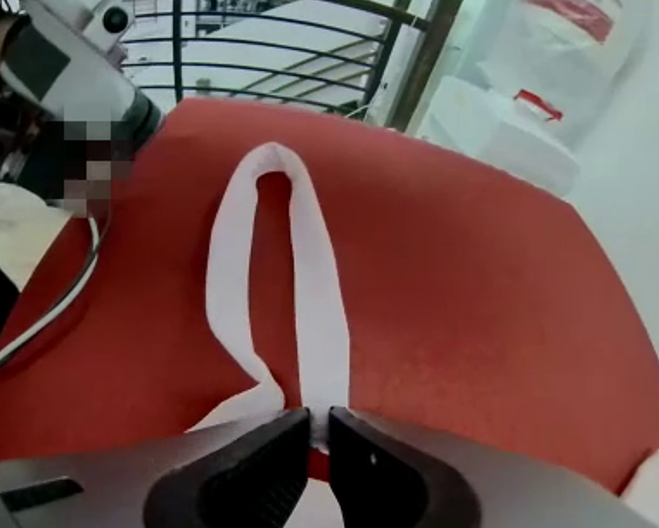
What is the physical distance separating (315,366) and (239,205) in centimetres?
12.9

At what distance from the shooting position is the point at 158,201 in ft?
0.593

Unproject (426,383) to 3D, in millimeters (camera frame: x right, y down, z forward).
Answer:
(60, 72, 145)

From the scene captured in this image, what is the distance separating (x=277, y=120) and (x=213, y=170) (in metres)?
0.140

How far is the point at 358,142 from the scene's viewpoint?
0.319m

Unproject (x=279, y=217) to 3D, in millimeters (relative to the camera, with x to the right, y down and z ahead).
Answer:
(-39, -37, 199)

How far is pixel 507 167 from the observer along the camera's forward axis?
447mm

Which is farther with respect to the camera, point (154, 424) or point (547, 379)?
point (547, 379)

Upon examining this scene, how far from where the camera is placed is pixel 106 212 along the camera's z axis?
0.535 feet

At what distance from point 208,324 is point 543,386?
252 mm

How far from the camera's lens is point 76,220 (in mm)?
153

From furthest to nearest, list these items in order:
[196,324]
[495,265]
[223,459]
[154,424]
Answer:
[495,265]
[196,324]
[154,424]
[223,459]

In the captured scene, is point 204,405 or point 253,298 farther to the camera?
point 253,298

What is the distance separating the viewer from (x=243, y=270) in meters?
0.160

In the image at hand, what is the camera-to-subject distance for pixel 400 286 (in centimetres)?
18.7

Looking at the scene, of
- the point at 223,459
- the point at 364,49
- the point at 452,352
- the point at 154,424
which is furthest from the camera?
the point at 364,49

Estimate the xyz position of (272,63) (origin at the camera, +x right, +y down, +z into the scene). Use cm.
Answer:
(-49.2, -181.6, 201.7)

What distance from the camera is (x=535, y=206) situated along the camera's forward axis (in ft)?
1.235

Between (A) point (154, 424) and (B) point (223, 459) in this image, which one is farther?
(A) point (154, 424)

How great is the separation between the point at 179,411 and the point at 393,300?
146 millimetres

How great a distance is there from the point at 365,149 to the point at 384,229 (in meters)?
0.141

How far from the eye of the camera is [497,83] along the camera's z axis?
441 millimetres

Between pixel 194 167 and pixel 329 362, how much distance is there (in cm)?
20.4
